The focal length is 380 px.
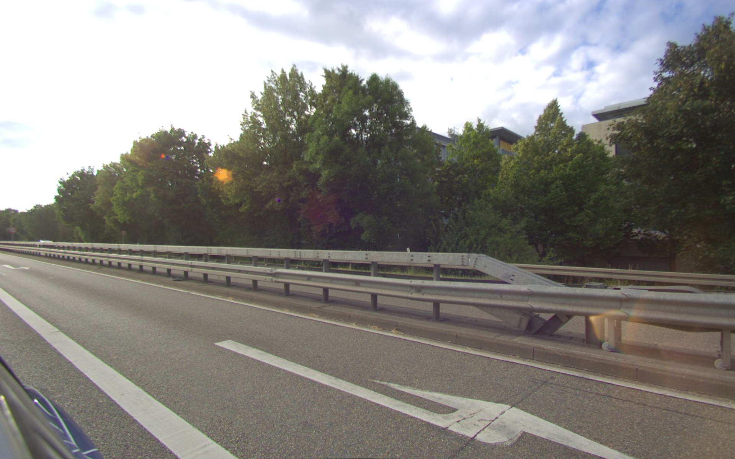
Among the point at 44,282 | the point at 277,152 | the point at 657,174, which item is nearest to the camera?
the point at 44,282

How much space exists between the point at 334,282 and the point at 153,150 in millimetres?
40645

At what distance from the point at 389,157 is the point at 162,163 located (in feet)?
97.2

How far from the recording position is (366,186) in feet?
70.5

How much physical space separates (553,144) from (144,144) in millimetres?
39387

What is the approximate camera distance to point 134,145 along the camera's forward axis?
4045 centimetres

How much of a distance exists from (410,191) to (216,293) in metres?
14.4

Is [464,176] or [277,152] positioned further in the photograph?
[464,176]

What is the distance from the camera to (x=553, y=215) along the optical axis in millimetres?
25503

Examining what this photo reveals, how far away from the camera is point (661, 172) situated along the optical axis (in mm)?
14173

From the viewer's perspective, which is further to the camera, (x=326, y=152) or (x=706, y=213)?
(x=326, y=152)

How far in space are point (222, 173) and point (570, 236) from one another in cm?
2343

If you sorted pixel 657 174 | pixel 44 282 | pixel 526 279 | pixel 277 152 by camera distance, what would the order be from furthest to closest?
pixel 277 152 > pixel 657 174 > pixel 44 282 > pixel 526 279

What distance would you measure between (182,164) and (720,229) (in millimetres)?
40225

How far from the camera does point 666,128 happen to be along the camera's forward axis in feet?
41.8

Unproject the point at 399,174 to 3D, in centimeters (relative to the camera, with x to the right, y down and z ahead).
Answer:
(216, -305, 2211)

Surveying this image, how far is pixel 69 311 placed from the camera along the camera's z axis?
778 centimetres

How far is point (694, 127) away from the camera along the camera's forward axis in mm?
11959

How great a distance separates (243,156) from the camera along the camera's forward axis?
2657 centimetres

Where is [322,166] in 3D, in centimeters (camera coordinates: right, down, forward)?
(-217, -330, 2082)

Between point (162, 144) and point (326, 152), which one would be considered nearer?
point (326, 152)

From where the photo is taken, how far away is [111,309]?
792 cm

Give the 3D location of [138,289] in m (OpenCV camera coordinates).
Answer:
(-6.38, 1.69, 10.90)
